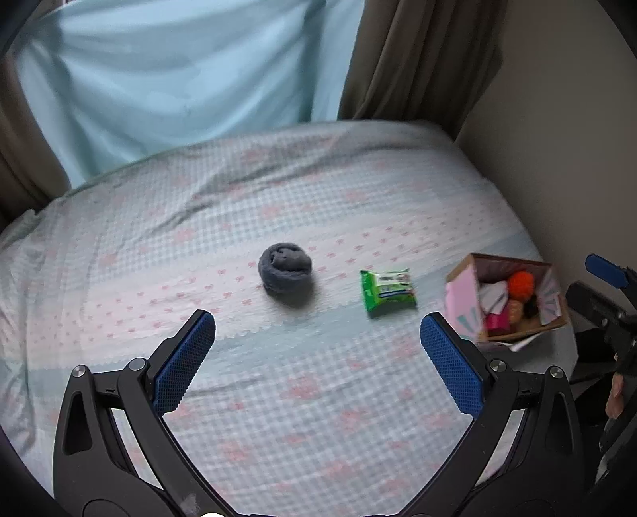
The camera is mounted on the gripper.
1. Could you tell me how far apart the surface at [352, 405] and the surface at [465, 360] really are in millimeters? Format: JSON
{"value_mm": 348}
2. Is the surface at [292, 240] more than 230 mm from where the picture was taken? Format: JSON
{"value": true}
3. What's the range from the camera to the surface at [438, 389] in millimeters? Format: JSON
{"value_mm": 355}
